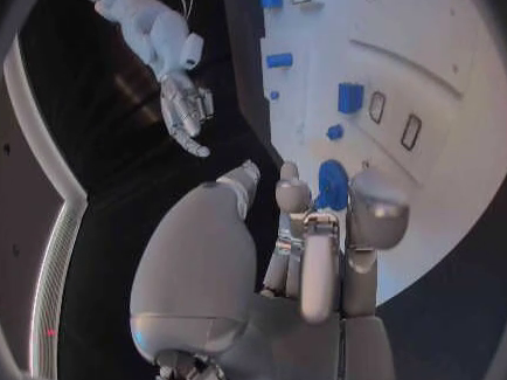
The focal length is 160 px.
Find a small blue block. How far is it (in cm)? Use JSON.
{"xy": [352, 95], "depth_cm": 11.6}
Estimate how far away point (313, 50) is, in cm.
15.4
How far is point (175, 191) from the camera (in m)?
0.84
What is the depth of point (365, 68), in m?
0.10
